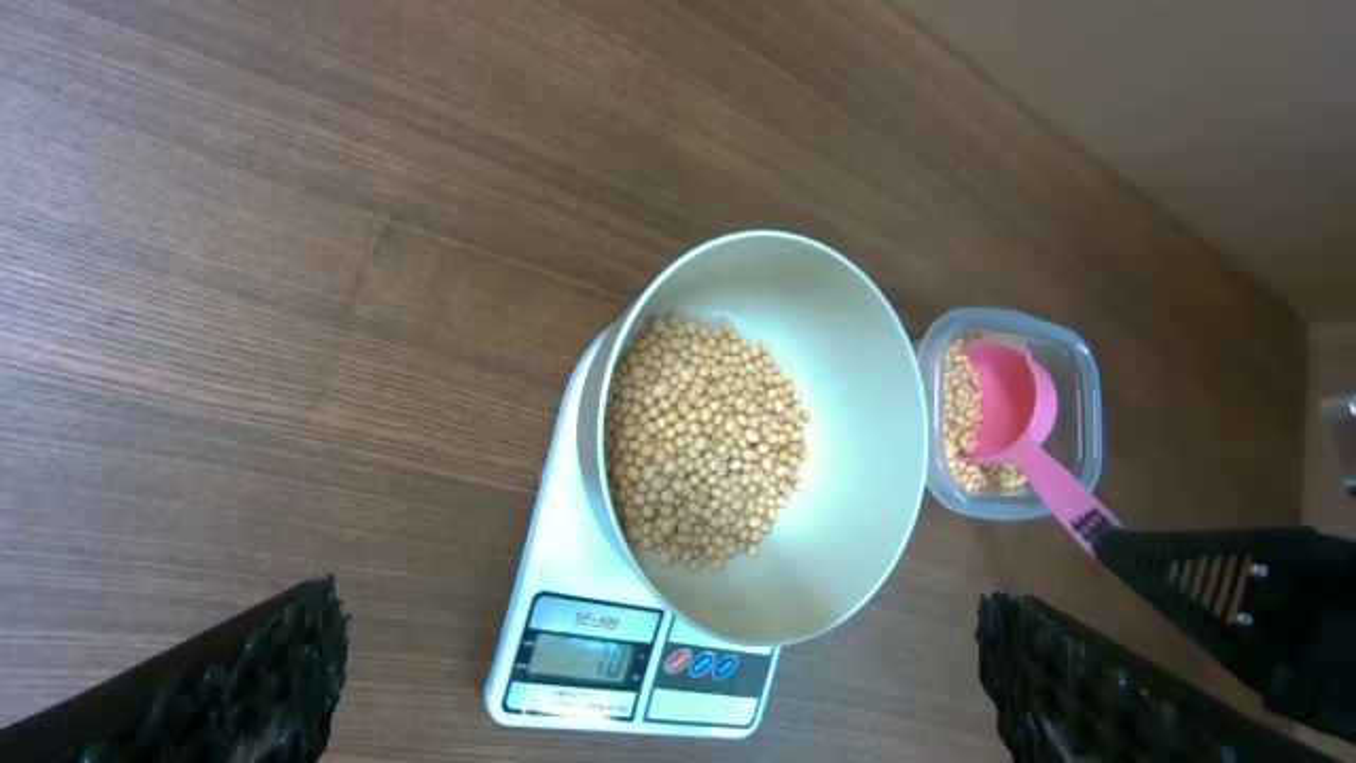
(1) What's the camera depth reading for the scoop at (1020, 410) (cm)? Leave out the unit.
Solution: 38.9
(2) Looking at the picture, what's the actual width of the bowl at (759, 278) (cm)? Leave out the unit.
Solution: 16.3
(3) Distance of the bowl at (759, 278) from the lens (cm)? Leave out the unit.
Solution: 31.4
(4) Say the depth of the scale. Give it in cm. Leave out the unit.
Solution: 32.5
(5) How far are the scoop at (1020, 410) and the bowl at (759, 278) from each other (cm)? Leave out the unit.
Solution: 18.5
